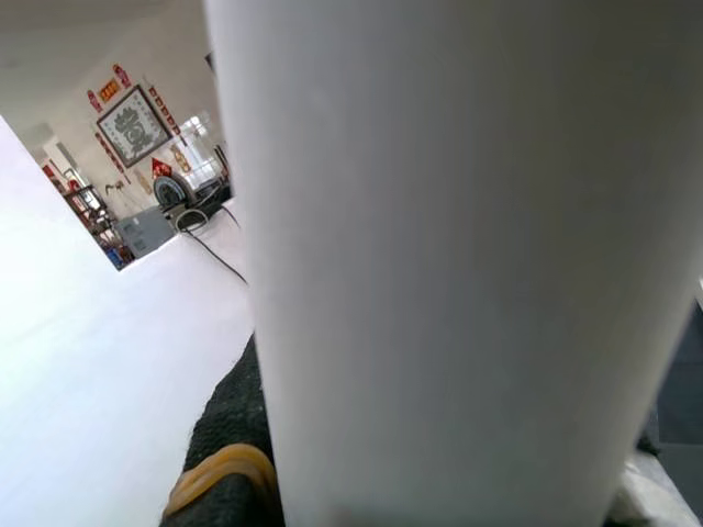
Given 89 millimeters, is the white tube at pixel x=460, y=276 nearer the camera than that? Reply YES or NO.
YES
What's the distance between the white tube at pixel x=460, y=276 and the spot at x=258, y=428? Answer in mm. Reply in plain English.
They're about 37 millimeters apart.
How much farther from the viewer is the spot at x=8, y=381 than the spot at x=258, y=428? Answer in mm. Reply in plain English.
About 849 millimeters further away.
Next, the distance between the spot at x=357, y=101 and the spot at x=301, y=446. Answer in mm. Reply in plain English.
About 43 millimeters apart.
depth from camera for the spot at x=400, y=469
Answer in mm. Reply in plain English.
56 millimeters from the camera.
dist the spot at x=8, y=381 to the spot at x=499, y=381? Answer in mm. Reply in plain English.
Around 1149 millimeters.
Depth of the spot at x=301, y=446 from the viewer? Answer in mm. Reply in plain English.
I'd estimate 58 millimeters.
distance from camera to the spot at x=499, y=381? Answer in mm. Reply in plain English.
Close to 51 millimeters.
